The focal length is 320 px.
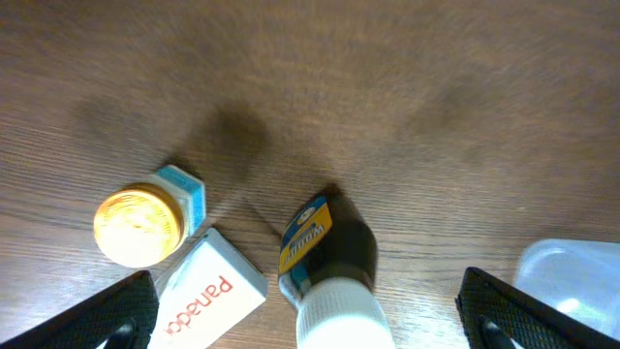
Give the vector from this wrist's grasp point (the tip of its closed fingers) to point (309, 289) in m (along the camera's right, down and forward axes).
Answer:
(0.000, 0.007, 0.017)

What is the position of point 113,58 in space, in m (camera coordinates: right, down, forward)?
(-0.113, -0.067, 0.179)

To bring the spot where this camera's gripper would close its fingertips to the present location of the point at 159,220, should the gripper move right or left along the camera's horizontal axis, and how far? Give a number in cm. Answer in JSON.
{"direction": "left", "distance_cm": 6.9}

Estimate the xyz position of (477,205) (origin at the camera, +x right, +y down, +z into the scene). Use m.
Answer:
(0.109, 0.020, 0.206)

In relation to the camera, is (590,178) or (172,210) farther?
(590,178)

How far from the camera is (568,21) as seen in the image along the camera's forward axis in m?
0.185

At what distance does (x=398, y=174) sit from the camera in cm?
19.9

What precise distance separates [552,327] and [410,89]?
152 millimetres

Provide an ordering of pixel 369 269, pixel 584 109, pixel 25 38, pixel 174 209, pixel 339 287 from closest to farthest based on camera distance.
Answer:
pixel 339 287 → pixel 369 269 → pixel 174 209 → pixel 25 38 → pixel 584 109

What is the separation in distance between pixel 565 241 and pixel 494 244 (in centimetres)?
5.0

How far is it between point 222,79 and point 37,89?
0.107 metres

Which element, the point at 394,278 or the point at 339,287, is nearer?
the point at 339,287

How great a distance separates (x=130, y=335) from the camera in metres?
0.082

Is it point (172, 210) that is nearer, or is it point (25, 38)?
point (172, 210)

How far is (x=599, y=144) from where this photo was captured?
20.1 cm

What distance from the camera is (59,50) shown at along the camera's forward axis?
6.96 inches

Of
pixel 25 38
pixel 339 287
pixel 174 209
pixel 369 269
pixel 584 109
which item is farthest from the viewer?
pixel 584 109

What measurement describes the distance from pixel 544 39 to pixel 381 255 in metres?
0.166

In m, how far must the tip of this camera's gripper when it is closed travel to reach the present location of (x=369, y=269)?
0.040

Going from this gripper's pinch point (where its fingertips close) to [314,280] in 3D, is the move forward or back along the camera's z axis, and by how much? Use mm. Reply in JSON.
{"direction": "forward", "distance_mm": 20}

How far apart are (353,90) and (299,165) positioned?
5.5 cm

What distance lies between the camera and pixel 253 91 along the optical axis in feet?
0.609

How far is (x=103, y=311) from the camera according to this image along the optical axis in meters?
0.071

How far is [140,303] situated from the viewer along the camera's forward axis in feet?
0.285

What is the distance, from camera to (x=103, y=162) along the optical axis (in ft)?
0.623

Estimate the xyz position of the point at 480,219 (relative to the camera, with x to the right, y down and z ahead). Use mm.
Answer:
(113, 30, 208)

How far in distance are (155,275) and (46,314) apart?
79 mm
